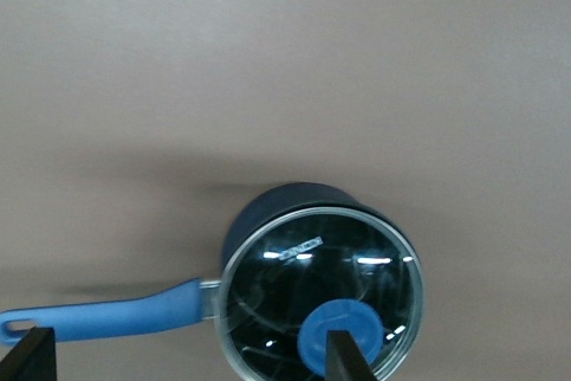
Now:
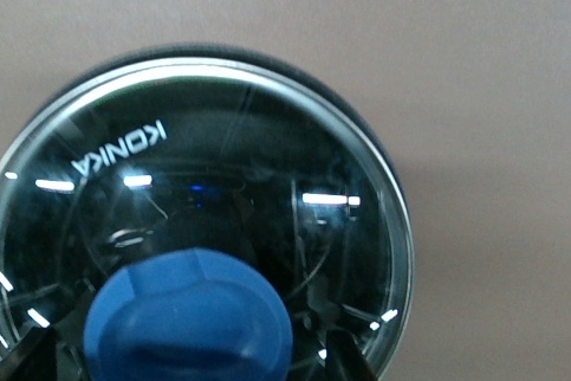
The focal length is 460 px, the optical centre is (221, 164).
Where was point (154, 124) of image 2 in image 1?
[317, 238]
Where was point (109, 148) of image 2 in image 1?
[294, 248]
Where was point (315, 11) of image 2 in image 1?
[369, 155]
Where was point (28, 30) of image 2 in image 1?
[207, 157]
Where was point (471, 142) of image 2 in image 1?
[449, 229]
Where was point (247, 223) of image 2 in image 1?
[355, 284]
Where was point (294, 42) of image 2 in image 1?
[357, 171]
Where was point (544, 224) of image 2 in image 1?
[487, 275]
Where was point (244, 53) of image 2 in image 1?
[359, 209]
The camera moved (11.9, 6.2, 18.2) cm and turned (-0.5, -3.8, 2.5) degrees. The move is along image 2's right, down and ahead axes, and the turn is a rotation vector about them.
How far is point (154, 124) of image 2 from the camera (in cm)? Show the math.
Match in image 1: (317, 238)
Lens distortion: small
Corrected for the turn = (317, 238) rotated by (0.5, 3.8, -2.5) degrees = (352, 230)
Disparity in x = 352 - 154 = 198 px
Pixels from centre = 352 - 221 = 131 px
Depth = (focal length * move right - pixels from centre * move ahead) / disparity = (460 * 11.9 - 131 * 18.2) / 198 = (5474 - 2384.2) / 198 = 3089.8 / 198 = 15.6 cm
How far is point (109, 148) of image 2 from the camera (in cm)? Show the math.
Match in image 1: (294, 248)
Lens distortion: small
Corrected for the turn = (294, 248) rotated by (0.5, 3.8, -2.5) degrees = (329, 241)
Disparity in x = 329 - 109 = 220 px
Pixels from centre = 329 - 221 = 108 px
Depth = (focal length * move right - pixels from centre * move ahead) / disparity = (460 * 11.9 - 108 * 18.2) / 220 = (5474 - 1965.6) / 220 = 3508.4 / 220 = 15.9 cm
